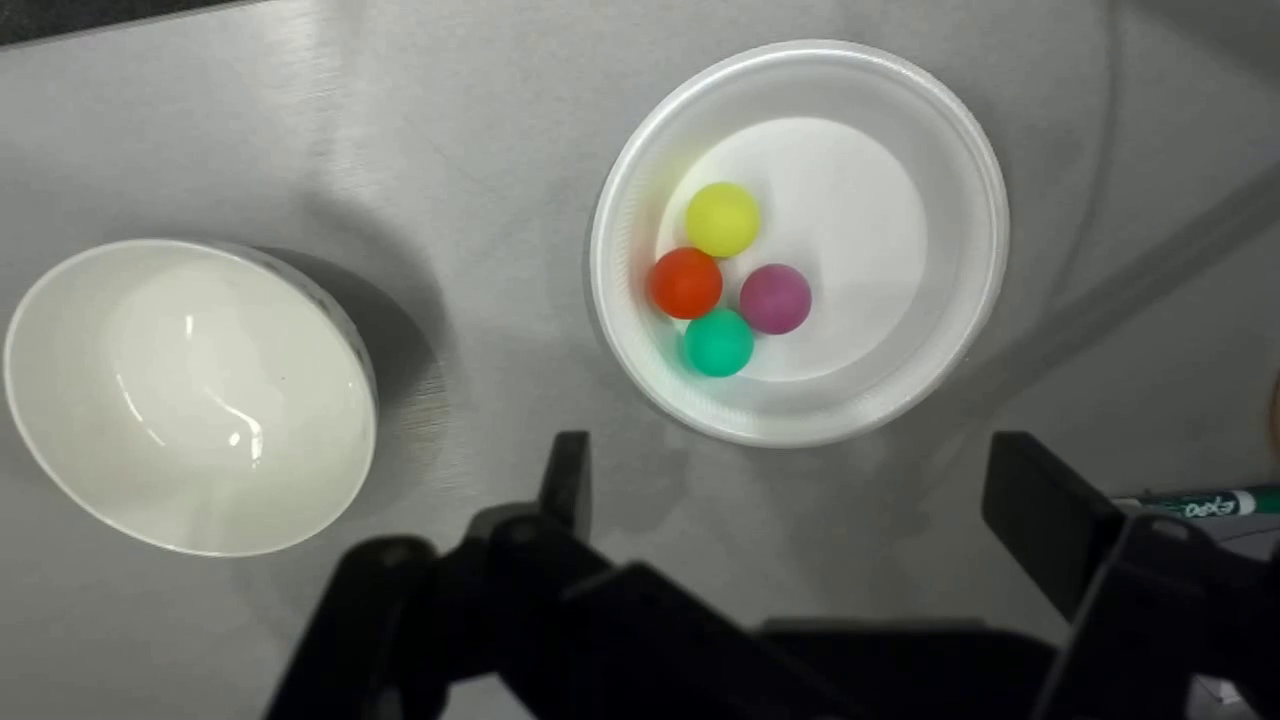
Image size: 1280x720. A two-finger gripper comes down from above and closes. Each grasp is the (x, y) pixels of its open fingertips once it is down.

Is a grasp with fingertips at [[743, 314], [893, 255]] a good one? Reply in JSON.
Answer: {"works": false, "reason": "finger_hits_object"}

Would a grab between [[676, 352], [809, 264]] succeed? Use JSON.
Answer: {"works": true}

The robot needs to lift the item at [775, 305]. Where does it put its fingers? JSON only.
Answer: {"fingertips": [[658, 320], [805, 259]]}

